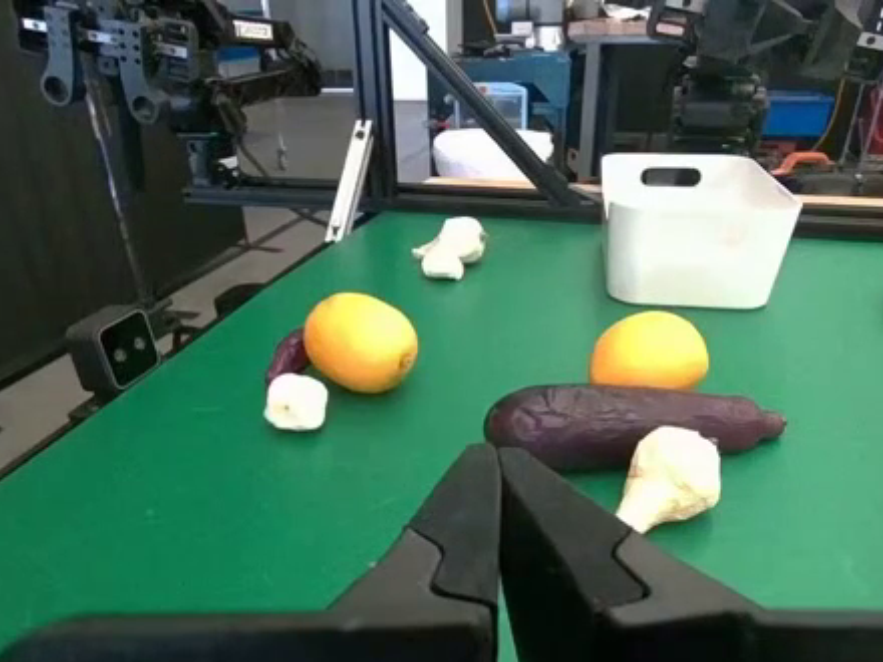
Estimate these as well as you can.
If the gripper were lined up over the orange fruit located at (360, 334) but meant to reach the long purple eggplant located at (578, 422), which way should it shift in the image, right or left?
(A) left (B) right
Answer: B
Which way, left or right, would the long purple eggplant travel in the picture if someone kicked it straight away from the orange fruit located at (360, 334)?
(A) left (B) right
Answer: B
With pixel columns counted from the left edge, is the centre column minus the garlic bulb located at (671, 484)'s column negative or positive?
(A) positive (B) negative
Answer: B
